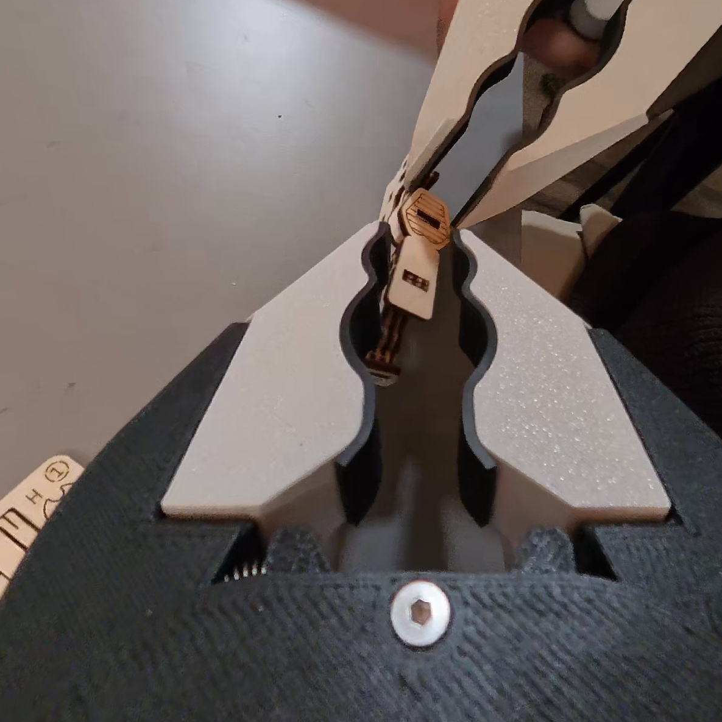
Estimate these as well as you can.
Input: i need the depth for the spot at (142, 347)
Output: about 155 mm
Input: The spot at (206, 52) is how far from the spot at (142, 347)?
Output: about 125 mm
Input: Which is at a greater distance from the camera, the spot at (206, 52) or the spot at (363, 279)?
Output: the spot at (206, 52)
